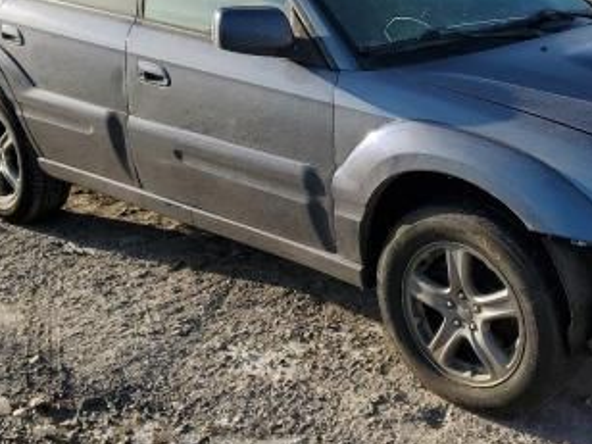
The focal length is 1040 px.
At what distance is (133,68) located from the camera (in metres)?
4.37

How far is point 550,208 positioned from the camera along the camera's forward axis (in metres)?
3.01

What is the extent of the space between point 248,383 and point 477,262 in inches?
39.5

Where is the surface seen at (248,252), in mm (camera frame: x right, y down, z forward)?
(-220, 144, 5028)

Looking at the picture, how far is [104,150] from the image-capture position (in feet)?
15.4

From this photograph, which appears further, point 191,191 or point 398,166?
point 191,191

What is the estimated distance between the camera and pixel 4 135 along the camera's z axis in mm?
5500

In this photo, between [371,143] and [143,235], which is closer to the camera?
[371,143]

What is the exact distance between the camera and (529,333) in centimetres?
323

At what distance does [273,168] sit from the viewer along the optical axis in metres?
3.90

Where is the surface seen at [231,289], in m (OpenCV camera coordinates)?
(-0.28, 0.29, 4.66)

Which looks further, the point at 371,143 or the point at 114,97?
the point at 114,97

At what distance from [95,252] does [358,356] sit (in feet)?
5.70

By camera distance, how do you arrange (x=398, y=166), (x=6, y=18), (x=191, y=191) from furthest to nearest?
1. (x=6, y=18)
2. (x=191, y=191)
3. (x=398, y=166)

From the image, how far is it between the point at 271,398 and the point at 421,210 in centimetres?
88

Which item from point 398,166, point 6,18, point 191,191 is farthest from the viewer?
point 6,18

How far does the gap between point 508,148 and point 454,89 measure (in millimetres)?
361

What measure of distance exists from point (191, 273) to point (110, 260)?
0.47 metres

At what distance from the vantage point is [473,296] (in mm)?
3419

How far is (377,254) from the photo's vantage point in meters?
3.77

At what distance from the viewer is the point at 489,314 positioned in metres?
3.38

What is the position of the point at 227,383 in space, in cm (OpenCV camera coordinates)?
(-24, 59, 389)

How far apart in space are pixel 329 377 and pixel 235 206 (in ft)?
2.55
